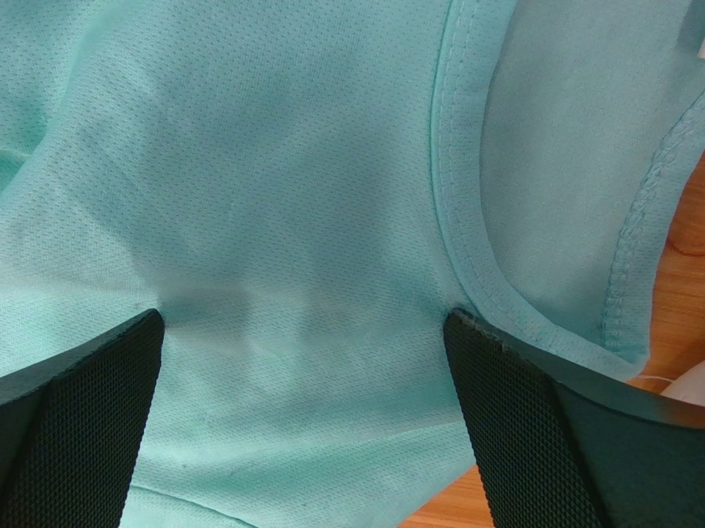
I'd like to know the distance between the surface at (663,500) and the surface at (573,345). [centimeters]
9.6 centimeters

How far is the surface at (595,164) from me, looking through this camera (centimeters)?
13.6 centimeters

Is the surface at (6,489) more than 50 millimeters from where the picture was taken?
Yes

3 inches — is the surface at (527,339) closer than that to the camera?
No

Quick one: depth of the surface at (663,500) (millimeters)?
64 millimeters

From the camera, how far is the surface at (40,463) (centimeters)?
7.8 centimeters

